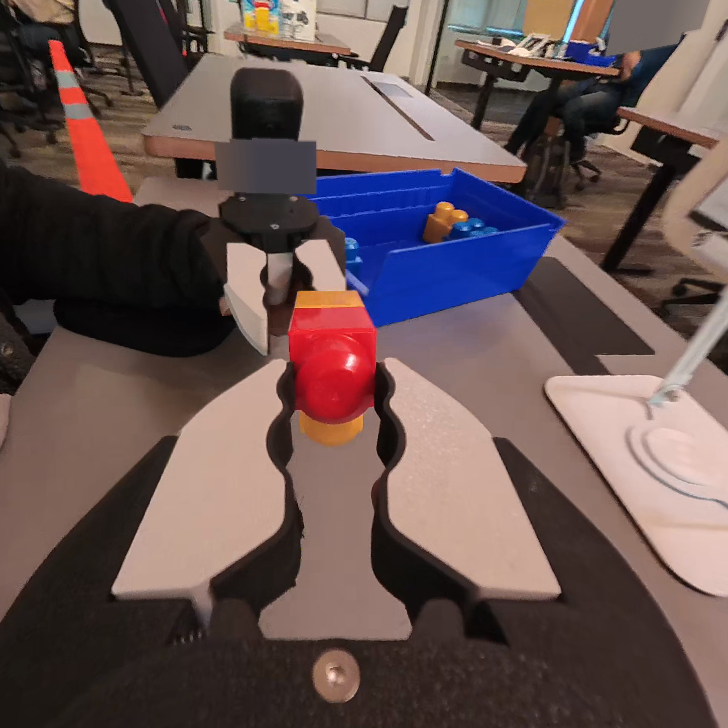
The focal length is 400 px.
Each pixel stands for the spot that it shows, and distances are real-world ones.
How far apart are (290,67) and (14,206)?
5.038ft

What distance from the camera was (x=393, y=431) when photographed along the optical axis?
9.7 centimetres

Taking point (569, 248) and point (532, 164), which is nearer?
point (569, 248)

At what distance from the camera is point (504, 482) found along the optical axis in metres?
0.08

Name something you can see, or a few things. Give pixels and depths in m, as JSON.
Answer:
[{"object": "blue bin", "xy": [454, 269], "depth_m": 0.482}]

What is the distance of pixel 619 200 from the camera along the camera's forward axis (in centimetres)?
367.9

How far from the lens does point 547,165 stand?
123.24 inches

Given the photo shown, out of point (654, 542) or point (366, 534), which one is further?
point (654, 542)

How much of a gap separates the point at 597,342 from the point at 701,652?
34.7cm

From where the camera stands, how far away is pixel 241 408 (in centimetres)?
10.0

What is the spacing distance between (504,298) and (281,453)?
542 millimetres

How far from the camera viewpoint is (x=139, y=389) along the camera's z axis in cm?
35.3

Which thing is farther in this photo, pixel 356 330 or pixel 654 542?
pixel 654 542

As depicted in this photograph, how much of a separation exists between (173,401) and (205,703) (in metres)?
0.34

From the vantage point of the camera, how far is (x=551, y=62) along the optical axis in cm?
280.8

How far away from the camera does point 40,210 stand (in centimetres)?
37.1

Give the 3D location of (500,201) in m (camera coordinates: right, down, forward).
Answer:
(0.190, -0.227, 0.610)

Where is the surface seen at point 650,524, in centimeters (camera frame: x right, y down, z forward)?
(22.3, 12.9, 32.6)
